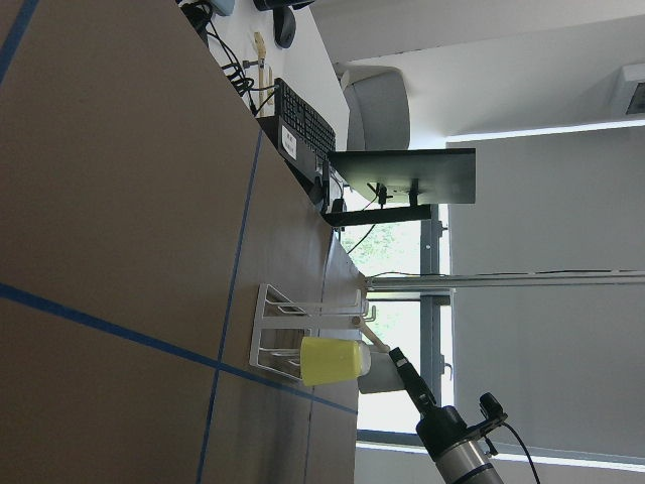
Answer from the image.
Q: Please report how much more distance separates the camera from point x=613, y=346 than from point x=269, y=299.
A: It's 1.42 m deeper.
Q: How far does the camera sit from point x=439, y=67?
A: Maybe 2.31 m.
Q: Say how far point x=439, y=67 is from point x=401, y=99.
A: 0.24 m or so.
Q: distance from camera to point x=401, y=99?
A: 2.39 m or so.
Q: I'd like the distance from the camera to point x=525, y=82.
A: 2.37 m or so.
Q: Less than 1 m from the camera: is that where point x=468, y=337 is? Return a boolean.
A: False
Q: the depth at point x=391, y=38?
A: Approximately 2.27 m.
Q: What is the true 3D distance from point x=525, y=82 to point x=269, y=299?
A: Roughly 2.14 m.
